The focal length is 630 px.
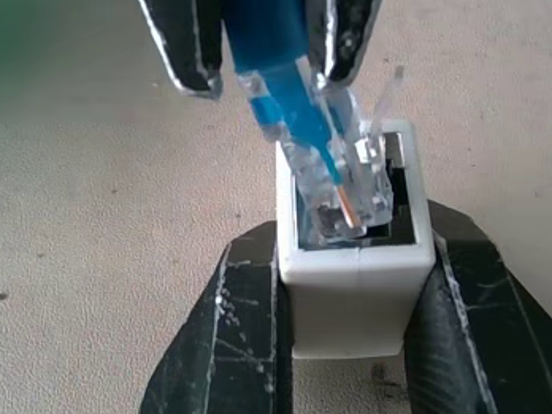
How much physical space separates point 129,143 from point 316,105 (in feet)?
0.198

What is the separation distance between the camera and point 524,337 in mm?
65

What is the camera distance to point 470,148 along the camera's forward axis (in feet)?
0.356

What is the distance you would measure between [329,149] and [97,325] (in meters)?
0.052

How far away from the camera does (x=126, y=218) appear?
107 millimetres

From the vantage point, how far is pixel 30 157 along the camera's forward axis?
11.5 cm

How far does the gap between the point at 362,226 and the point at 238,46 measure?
0.024m

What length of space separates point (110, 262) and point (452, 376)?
60 mm

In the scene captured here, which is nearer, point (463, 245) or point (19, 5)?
point (463, 245)

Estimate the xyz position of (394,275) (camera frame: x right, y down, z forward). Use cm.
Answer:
(1.4, 0.8, 7.4)

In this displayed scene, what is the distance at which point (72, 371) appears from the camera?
9.4 cm

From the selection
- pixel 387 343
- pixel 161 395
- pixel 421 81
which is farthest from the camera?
pixel 421 81

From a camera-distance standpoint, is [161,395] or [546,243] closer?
[161,395]

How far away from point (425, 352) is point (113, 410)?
45 mm

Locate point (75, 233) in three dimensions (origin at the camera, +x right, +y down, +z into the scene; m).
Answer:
(-0.034, 0.005, 0.106)

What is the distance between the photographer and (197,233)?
0.341ft

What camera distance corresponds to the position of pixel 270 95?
0.207ft

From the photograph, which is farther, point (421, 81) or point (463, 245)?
point (421, 81)

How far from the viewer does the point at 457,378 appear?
6.4 cm

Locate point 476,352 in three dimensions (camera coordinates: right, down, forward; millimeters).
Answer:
(20, 15, 62)

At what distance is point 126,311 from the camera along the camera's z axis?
0.098 meters

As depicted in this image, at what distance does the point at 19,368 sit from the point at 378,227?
5.9cm

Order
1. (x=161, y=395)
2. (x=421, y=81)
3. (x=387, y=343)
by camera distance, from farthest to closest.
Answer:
(x=421, y=81) > (x=387, y=343) > (x=161, y=395)
